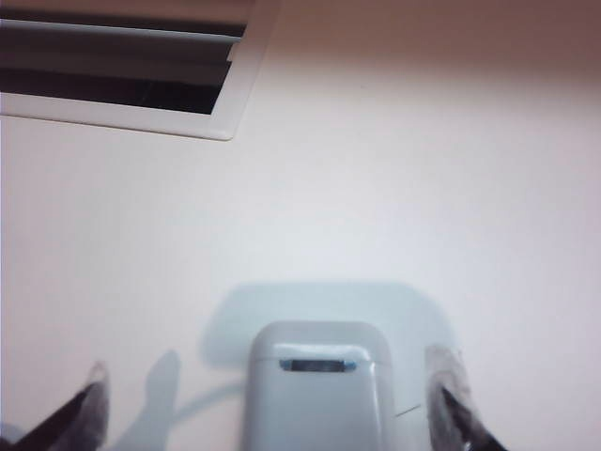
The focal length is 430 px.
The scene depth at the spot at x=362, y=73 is 21.2 centimetres.
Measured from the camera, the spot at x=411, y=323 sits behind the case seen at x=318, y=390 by 2.8 centimetres.
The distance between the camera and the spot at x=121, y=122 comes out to 20.5 centimetres.
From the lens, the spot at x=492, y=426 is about 13.1 centimetres away.
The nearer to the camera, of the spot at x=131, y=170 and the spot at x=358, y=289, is the spot at x=358, y=289.
